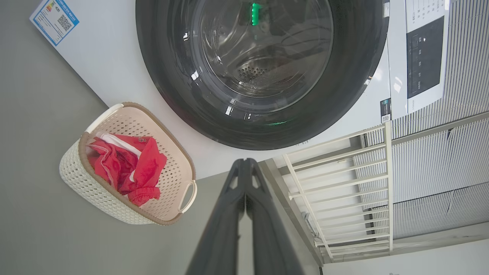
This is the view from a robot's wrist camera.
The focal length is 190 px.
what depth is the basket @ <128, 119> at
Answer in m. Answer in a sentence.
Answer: Relative to the camera, the basket @ <128, 119> sits at a depth of 0.489 m.
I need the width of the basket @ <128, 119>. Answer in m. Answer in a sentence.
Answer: The span of the basket @ <128, 119> from edge to edge is 0.289 m.
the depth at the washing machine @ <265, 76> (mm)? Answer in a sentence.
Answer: Looking through the camera, the washing machine @ <265, 76> is about 459 mm away.
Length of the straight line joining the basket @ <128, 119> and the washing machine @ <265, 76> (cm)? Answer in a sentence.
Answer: A straight line from the basket @ <128, 119> to the washing machine @ <265, 76> would be 38.0 cm long.
